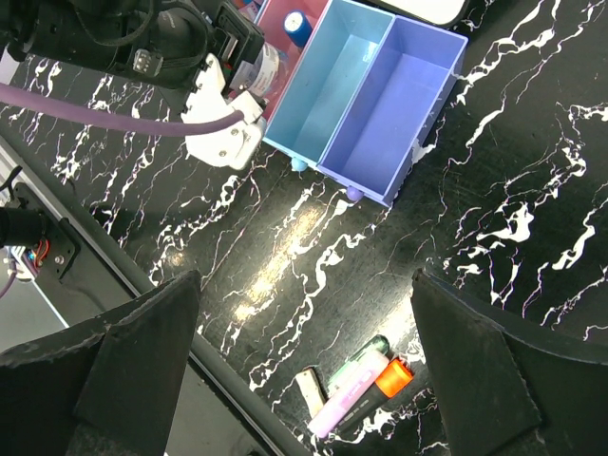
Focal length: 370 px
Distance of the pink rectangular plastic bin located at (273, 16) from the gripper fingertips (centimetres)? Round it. 39
